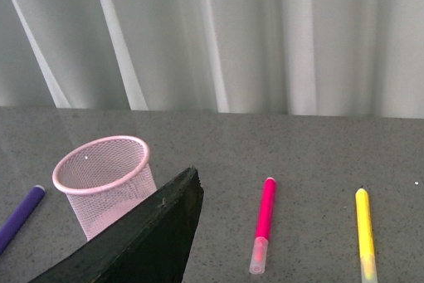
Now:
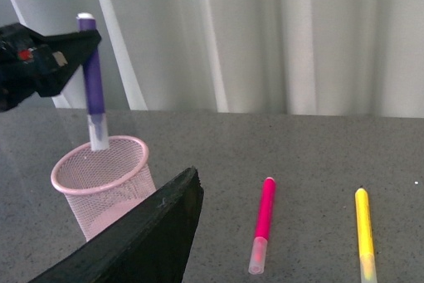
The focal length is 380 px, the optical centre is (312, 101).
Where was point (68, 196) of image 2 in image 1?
[69, 195]
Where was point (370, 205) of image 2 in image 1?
[370, 205]
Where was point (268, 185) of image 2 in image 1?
[268, 185]
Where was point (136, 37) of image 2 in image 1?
[137, 37]
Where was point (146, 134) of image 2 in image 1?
[147, 134]
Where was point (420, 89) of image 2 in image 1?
[420, 89]
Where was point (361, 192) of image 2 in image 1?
[361, 192]
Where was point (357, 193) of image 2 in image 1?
[357, 194]
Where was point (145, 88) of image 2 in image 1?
[146, 88]
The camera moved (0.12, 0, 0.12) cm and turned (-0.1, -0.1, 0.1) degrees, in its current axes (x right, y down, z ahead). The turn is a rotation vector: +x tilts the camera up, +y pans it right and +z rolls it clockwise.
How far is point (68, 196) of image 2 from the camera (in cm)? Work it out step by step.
Match in image 1: (69, 195)
Lens distortion: too large to triangulate
Depth: about 33.6 cm
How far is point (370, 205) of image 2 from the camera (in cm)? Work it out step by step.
Match in image 1: (370, 205)
Lens distortion: small
With the camera's turn undone = (370, 205) rotated by (0.1, 0.1, -0.1) degrees = (371, 204)
Shift in x = 371 - 370 = 1 px, too small to triangulate
Depth: about 46.3 cm
